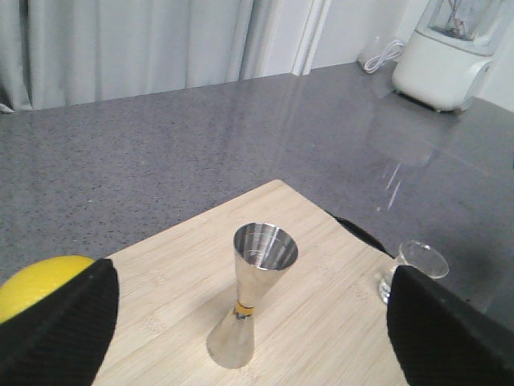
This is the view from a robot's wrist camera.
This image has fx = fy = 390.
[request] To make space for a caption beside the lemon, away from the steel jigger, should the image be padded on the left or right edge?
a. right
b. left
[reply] b.
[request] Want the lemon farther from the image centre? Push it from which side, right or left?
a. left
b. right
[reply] b.
